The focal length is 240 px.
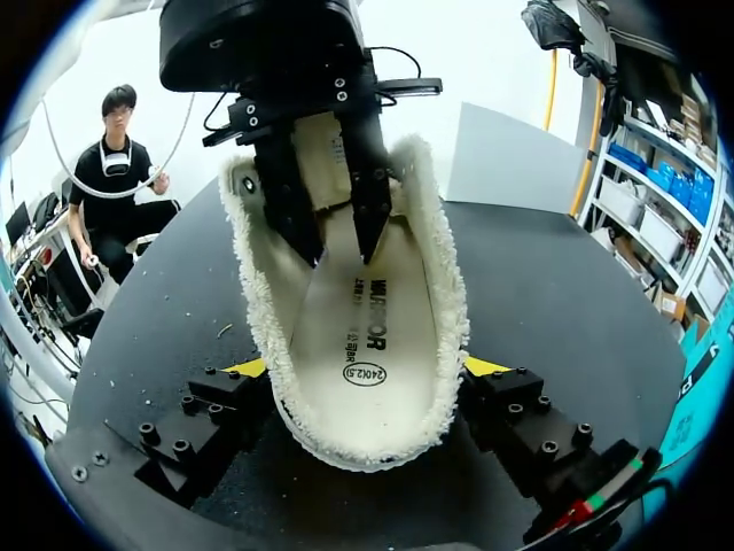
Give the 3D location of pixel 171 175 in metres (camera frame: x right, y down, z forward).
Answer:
(-1.190, -0.589, 1.004)

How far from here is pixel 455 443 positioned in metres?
0.089

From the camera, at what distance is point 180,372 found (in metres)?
0.100

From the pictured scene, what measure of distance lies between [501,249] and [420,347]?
7.03 inches

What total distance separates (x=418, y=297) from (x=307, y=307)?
0.184ft

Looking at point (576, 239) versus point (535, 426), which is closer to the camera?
point (535, 426)

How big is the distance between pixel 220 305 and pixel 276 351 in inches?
4.02

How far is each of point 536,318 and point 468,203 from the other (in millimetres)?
211

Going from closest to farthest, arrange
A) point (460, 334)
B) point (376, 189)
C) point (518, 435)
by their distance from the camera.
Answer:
point (518, 435)
point (460, 334)
point (376, 189)

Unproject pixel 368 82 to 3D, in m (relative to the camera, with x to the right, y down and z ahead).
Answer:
(0.000, -0.092, 0.090)

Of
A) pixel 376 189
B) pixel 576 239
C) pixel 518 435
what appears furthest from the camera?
pixel 576 239

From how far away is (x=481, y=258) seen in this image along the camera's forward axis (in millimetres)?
207

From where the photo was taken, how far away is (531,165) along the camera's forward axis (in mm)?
287

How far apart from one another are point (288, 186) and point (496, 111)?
0.944 feet

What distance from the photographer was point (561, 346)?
129mm

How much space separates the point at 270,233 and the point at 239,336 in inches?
2.53

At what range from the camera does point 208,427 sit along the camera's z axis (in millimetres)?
46

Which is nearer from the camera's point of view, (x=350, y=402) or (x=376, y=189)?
(x=350, y=402)

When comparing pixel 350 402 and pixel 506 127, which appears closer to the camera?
pixel 350 402

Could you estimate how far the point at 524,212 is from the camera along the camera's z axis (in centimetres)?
31.7

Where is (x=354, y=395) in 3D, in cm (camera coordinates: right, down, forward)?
(-0.5, 4.5, 8.1)

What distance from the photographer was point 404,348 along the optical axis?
0.328ft

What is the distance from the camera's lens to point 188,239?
208 millimetres
